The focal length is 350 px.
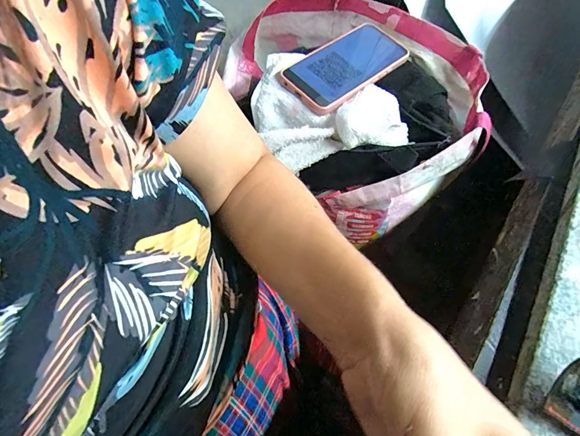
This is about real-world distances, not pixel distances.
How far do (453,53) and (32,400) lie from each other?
54.3 cm

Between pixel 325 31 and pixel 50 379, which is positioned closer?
pixel 50 379

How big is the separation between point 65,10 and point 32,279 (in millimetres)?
129

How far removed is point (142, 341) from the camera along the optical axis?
215 millimetres

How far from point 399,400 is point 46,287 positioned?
181mm

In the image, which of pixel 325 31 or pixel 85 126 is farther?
pixel 325 31

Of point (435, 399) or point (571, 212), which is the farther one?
point (571, 212)

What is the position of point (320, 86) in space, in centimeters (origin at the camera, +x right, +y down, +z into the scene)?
(3.5, -15.3, 40.5)

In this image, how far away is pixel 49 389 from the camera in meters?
0.182

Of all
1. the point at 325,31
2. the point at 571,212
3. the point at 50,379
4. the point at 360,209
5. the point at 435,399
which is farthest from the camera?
the point at 325,31

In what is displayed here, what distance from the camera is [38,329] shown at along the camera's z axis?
7.00 inches

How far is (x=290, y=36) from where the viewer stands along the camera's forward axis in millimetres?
536

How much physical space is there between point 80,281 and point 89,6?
0.450 ft

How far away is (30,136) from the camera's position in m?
0.160

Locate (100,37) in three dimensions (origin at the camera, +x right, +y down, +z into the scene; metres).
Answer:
(-0.090, -0.086, 0.166)

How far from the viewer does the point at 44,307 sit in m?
0.180

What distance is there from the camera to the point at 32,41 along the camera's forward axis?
14.7 centimetres

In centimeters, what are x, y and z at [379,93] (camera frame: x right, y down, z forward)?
(10.6, -14.7, 41.2)

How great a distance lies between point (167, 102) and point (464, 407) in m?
0.220

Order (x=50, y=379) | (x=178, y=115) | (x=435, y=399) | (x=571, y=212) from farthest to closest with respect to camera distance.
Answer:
(x=571, y=212), (x=178, y=115), (x=50, y=379), (x=435, y=399)

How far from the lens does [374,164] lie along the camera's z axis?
0.384 metres

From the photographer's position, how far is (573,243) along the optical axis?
0.841 feet

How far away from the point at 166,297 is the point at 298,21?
467 millimetres
